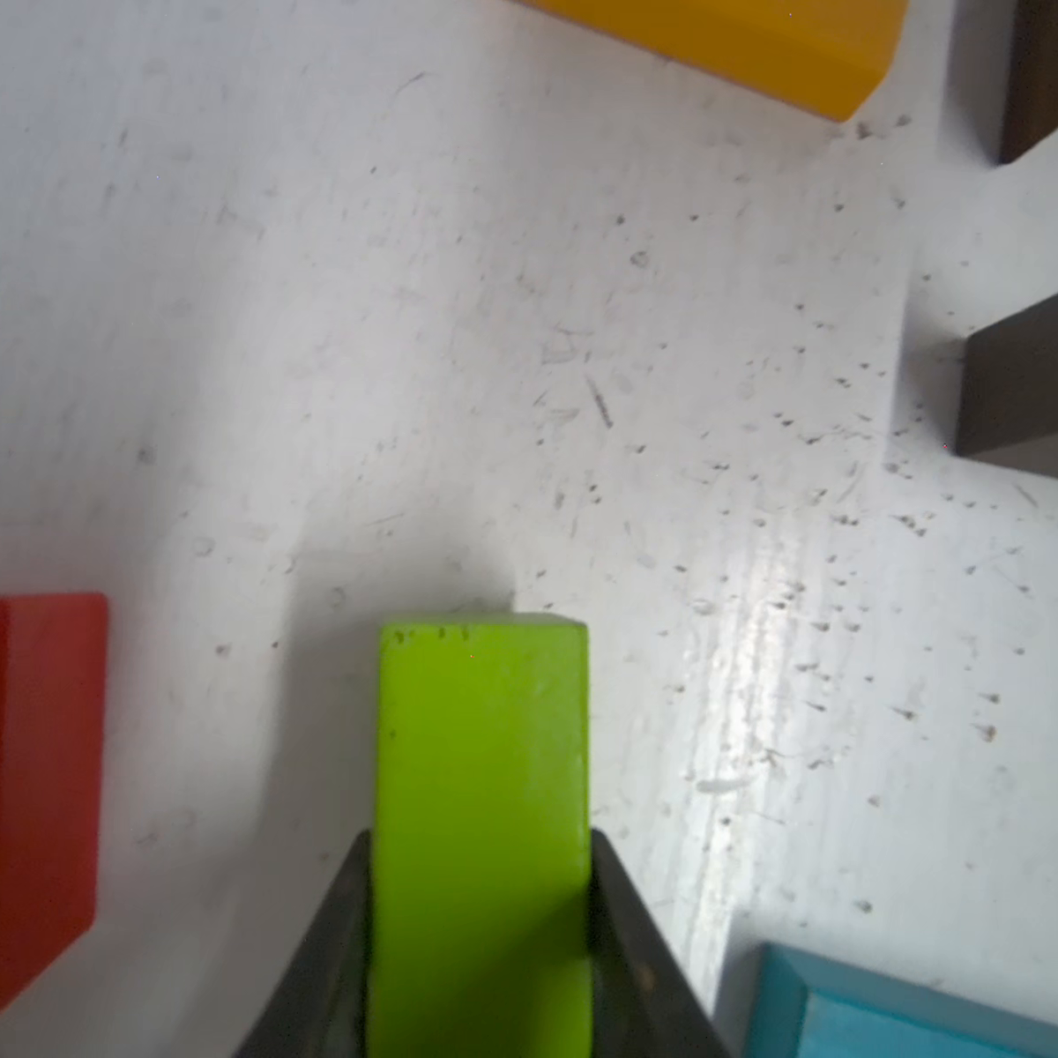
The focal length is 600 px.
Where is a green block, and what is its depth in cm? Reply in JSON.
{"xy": [484, 857], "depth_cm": 8.0}
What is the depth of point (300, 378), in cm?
12.6
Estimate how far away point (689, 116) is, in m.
0.14
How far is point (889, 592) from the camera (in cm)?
12.6
